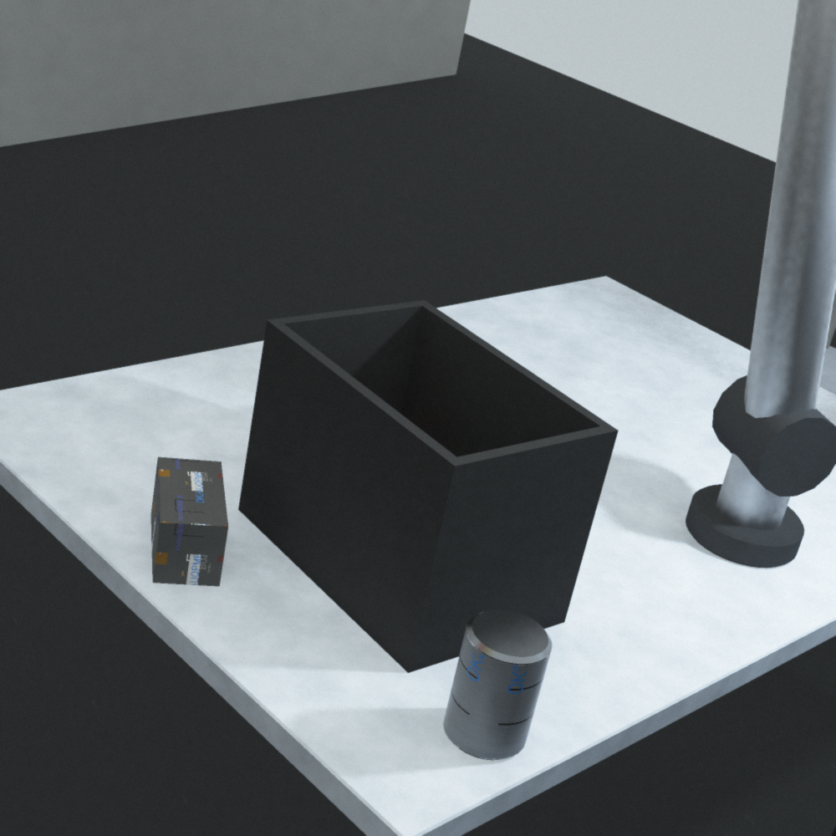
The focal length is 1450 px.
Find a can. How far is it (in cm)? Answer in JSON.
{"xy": [497, 684], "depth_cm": 120.0}
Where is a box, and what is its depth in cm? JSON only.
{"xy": [188, 522], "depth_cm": 135.5}
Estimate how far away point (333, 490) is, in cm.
137.9
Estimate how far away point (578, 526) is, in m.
1.385
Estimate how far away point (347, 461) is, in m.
1.354
